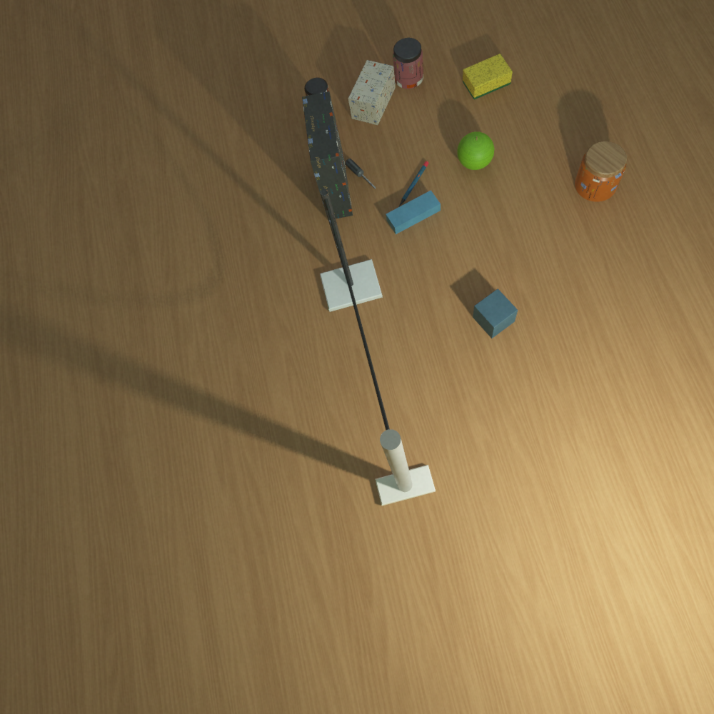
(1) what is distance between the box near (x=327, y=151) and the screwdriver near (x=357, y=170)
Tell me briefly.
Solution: The Euclidean distance from the box near (x=327, y=151) to the screwdriver near (x=357, y=170) measures 0.22 m.
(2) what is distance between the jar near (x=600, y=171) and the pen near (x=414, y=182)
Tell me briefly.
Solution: The Euclidean distance from the jar near (x=600, y=171) to the pen near (x=414, y=182) measures 0.40 m.
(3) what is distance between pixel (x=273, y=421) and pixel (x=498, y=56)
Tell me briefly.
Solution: The Euclidean distance from pixel (x=273, y=421) to pixel (x=498, y=56) measures 1.00 m.
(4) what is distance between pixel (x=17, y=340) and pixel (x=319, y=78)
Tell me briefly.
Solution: The Euclidean distance from pixel (x=17, y=340) to pixel (x=319, y=78) measures 0.90 m.
